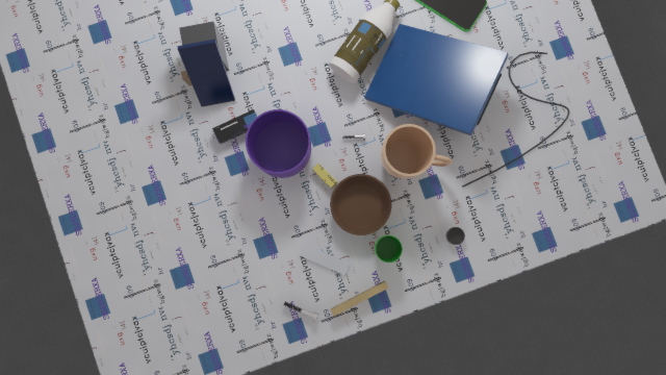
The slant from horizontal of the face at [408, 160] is 0°.
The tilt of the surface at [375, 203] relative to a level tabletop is 1°.
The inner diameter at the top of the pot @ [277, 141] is 10.8 cm.
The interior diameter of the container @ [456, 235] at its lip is 3.1 cm.
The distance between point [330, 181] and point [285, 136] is 12.3 cm.
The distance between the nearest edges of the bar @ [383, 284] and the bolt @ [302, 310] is 2.2 cm.
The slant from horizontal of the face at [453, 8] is 0°.
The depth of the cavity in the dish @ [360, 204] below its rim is 2.9 cm.
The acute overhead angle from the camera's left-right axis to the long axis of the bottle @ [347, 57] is 55°.
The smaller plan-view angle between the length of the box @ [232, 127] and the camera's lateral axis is 25°.
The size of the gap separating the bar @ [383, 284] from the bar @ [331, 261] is 4.3 cm.
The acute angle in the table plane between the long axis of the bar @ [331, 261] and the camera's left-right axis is 23°.
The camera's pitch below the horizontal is 86°.
